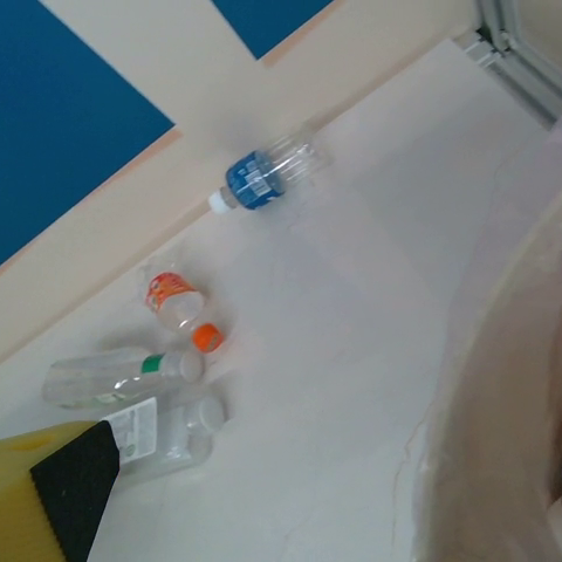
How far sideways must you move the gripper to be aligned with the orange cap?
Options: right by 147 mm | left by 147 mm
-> left by 147 mm
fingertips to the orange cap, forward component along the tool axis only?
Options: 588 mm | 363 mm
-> 363 mm
